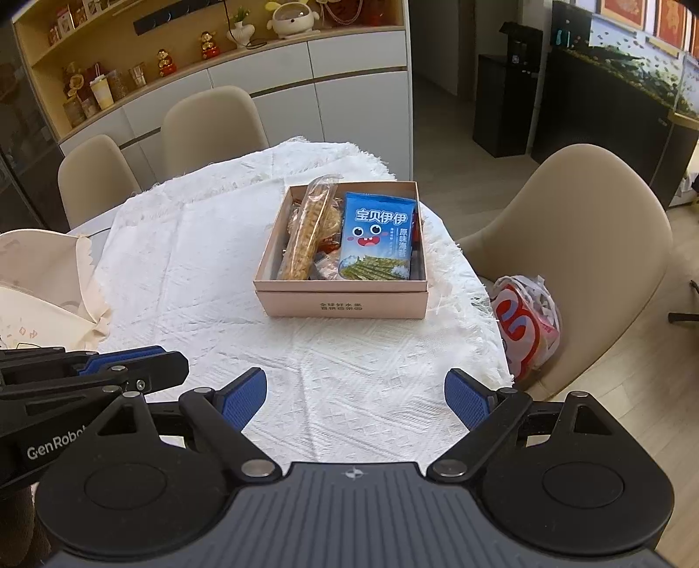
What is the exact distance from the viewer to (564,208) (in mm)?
530

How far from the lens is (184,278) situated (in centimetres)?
47.7

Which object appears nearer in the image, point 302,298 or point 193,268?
point 302,298

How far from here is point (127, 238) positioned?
56.4 cm

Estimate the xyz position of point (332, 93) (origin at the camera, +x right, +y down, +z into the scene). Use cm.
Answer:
(-9.7, -87.1, 119.1)

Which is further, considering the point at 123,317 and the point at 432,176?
the point at 432,176

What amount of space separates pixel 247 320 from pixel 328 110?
1.190 metres

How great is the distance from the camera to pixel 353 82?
1166 millimetres

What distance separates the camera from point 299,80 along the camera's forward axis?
111.3cm

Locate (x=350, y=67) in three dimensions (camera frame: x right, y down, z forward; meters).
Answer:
(-0.020, -0.959, 1.111)

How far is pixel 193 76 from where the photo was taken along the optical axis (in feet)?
3.169

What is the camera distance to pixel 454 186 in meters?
1.799

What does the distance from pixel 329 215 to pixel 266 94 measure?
1.049 metres

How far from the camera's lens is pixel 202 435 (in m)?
0.067

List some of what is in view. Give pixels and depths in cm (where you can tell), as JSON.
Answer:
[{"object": "pink cardboard box", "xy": [340, 301], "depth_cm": 37.9}, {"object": "cream cloth", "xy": [39, 284]}, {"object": "long clear-wrapped cracker stick", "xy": [307, 231]}, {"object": "blue seaweed snack packet", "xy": [377, 236], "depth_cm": 41.3}]

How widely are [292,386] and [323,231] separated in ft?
0.678

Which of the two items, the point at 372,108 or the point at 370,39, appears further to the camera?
the point at 372,108

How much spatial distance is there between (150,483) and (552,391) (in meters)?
0.703
